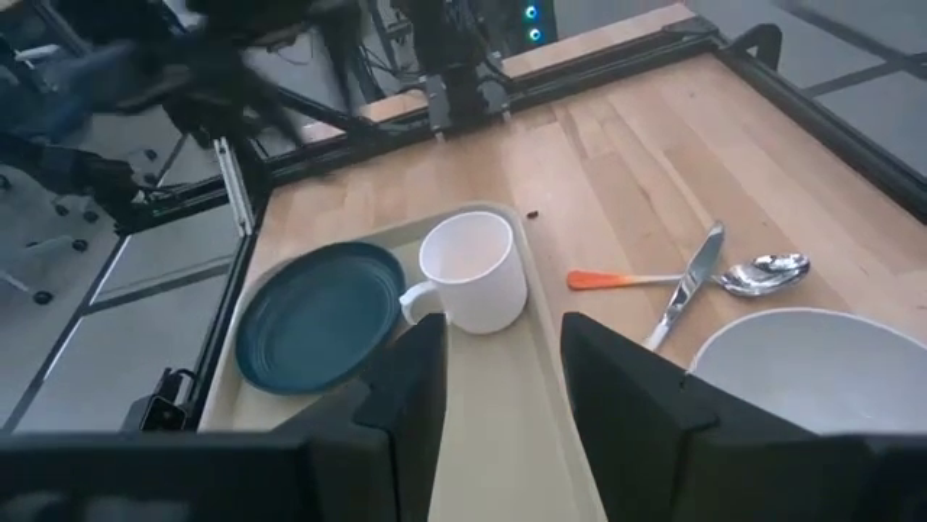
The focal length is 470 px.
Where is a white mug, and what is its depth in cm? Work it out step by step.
Pixel: (468, 254)
Opposite edges: (463, 213), (463, 329)
Apparent size = 329 - 213 = 116 px
Actual size ≈ 10.9 cm
Depth = focal length × actual size / apparent size = 470 × 10.9 / 116 = 44.2 cm
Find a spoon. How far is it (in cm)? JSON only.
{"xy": [758, 277], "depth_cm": 39.7}
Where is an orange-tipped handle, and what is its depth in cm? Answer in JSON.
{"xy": [584, 280], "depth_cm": 46.7}
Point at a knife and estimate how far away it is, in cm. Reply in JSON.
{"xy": [700, 268], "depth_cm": 43.1}
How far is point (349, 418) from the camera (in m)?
0.061
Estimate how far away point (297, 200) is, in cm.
74.0
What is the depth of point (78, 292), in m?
2.548
